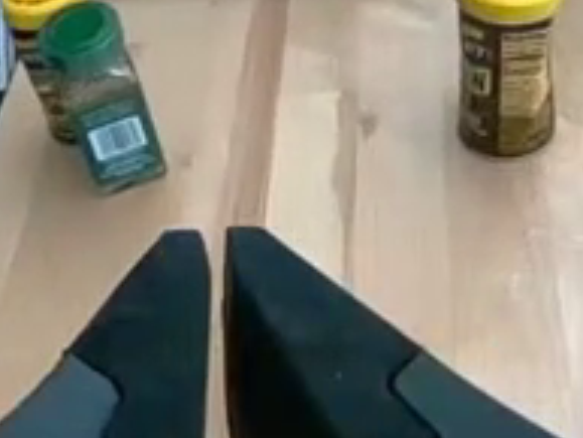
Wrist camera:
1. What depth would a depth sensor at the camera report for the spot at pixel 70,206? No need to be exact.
0.55 m
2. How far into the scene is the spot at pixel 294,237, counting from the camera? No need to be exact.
0.52 m
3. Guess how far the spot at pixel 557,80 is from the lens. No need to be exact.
0.57 m
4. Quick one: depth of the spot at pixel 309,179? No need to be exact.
0.55 m
